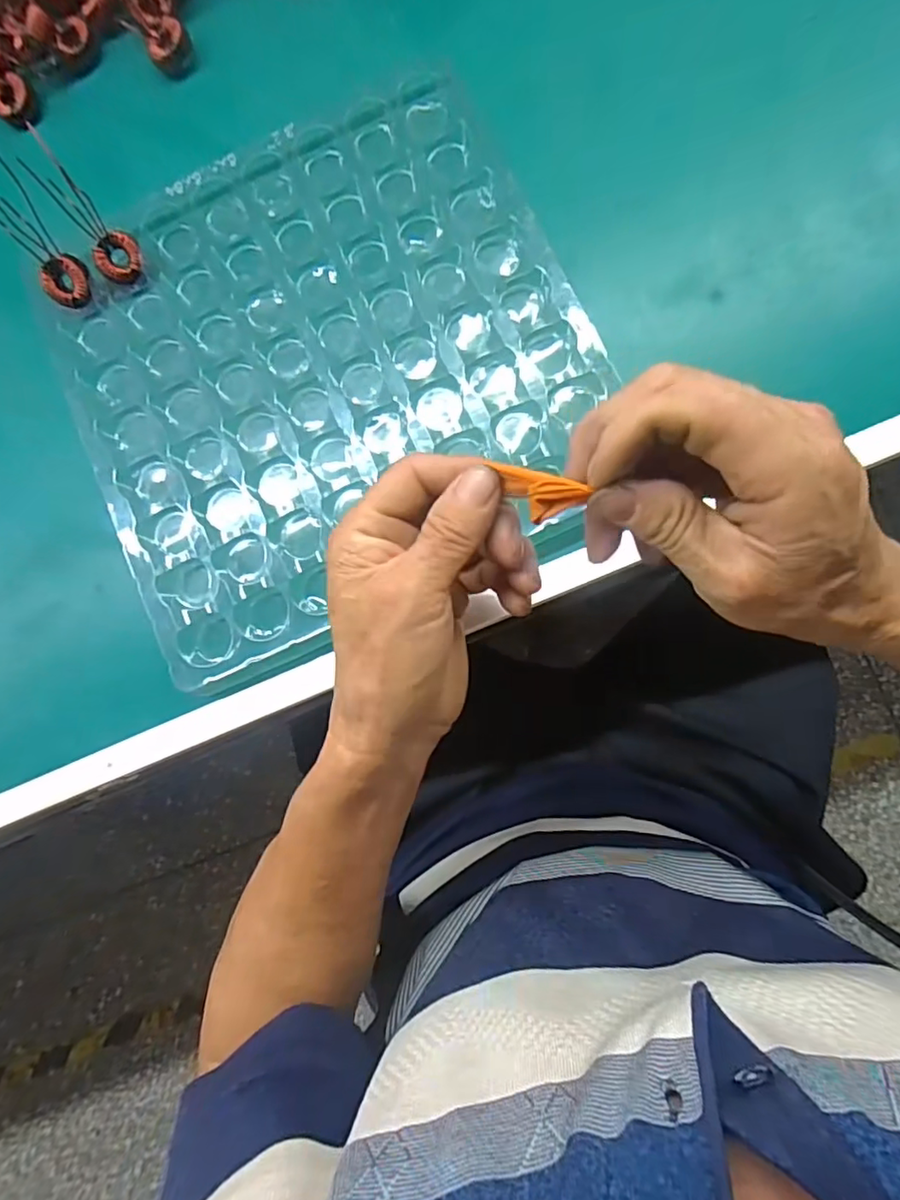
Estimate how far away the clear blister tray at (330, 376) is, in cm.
32.6
